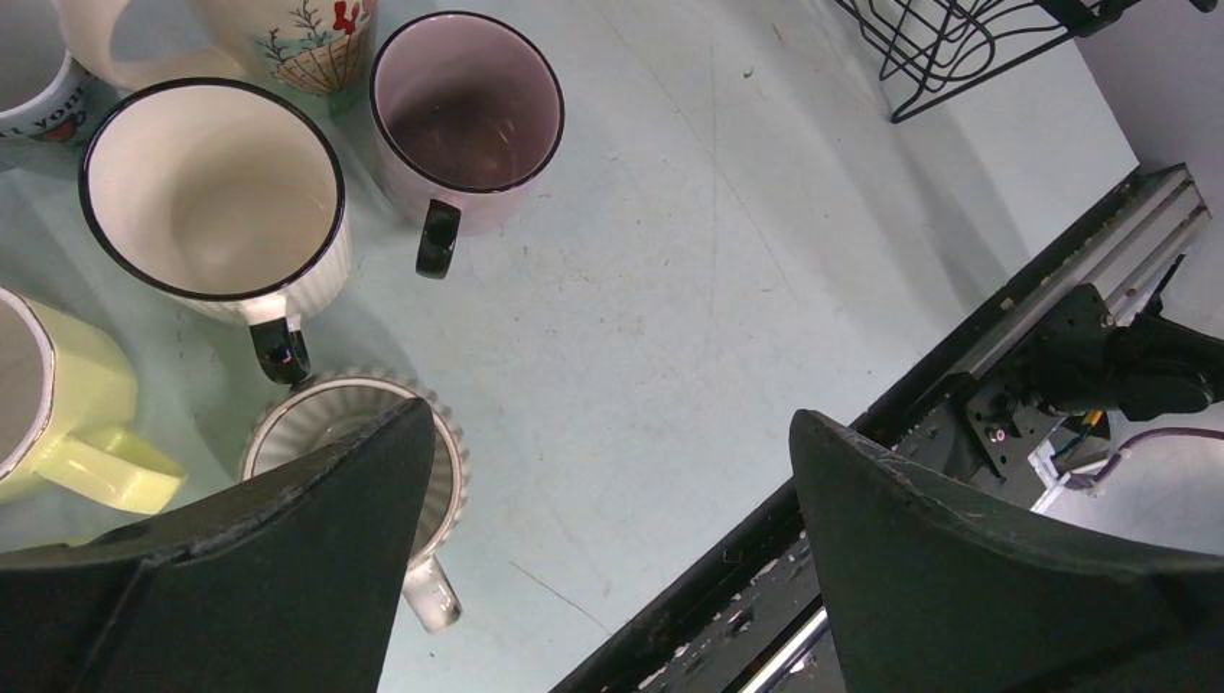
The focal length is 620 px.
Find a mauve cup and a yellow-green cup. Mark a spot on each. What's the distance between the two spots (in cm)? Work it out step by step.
Mauve cup: pixel (465, 87), depth ≈ 33.7 cm
Yellow-green cup: pixel (70, 446), depth ≈ 20.8 cm
Gap in the image plane ≈ 20.3 cm
Depth gap = 33.7 - 20.8 = 12.9 cm
Total distance = sqrt(gap in the image plane^2 + depth gap^2) = sqrt(20.3^2 + 12.9^2) = 24.1 cm
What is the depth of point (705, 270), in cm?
41.6
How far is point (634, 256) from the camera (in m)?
0.399
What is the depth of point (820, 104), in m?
0.469
